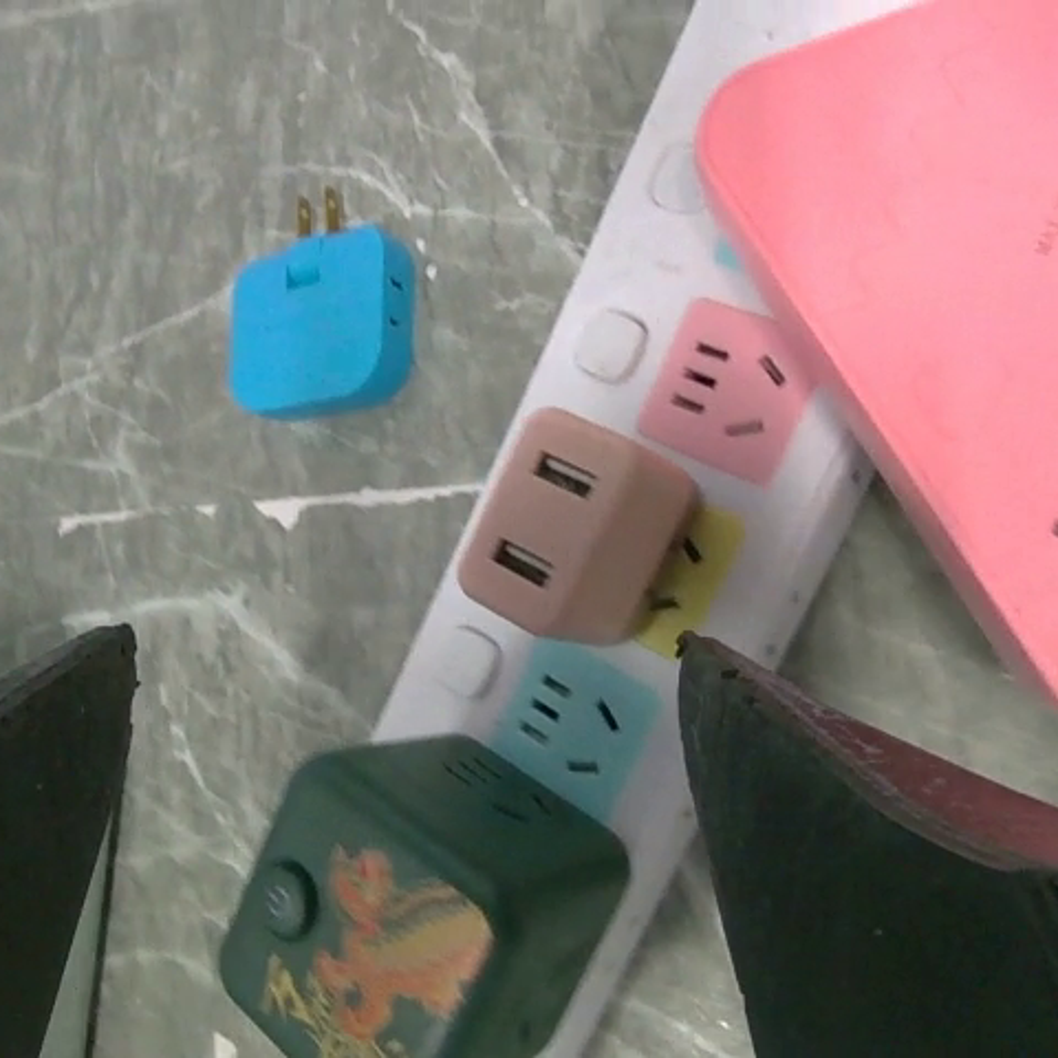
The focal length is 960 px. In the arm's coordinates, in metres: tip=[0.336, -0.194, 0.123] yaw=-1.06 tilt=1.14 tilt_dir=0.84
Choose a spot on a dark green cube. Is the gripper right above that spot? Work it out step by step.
Dark green cube: at (435, 887)
Going straight down, the gripper lands at: (623, 657)
Error right in the picture ≈ -0.010 m
Error up in the picture ≈ -0.041 m
Picture right, in the arm's axes = (cos(yaw), sin(yaw)) = (cos(-1.06), sin(-1.06)) = (0.489, -0.872)
Picture up, in the arm's axes = (-sin(yaw), cos(yaw)) = (0.872, 0.489)
Move = error right × picture right + error up × picture up = -0.010 × (0.489, -0.872) + (-0.041) × (0.872, 0.489) = (-0.041, -0.011) m
Goal = tip + move = (0.336, -0.194) + (-0.041, -0.011) = (0.295, -0.205) m
Distance to move = √((-0.041)² + (-0.011)²) = 0.042 m
Lined up (within 0.02 m)? 0.042 ≥ 0.02, so no
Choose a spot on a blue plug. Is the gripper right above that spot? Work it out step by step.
Blue plug: at (318, 296)
Going straight down, the gripper lands at: (623, 657)
Error right in the picture ≈ -0.107 m
Error up in the picture ≈ 0.114 m
Picture right, in the arm's axes = (cos(yaw), sin(yaw)) = (cos(-1.06), sin(-1.06)) = (0.489, -0.872)
Picture up, in the arm's axes = (-sin(yaw), cos(yaw)) = (0.872, 0.489)
Move = error right × picture right + error up × picture up = -0.107 × (0.489, -0.872) + 0.114 × (0.872, 0.489) = (0.047, 0.149) m
Goal = tip + move = (0.336, -0.194) + (0.047, 0.149) = (0.383, -0.045) m
Distance to move = √(0.047² + 0.149²) = 0.156 m
Lined up (within 0.02 m)? 0.156 ≥ 0.02, so no
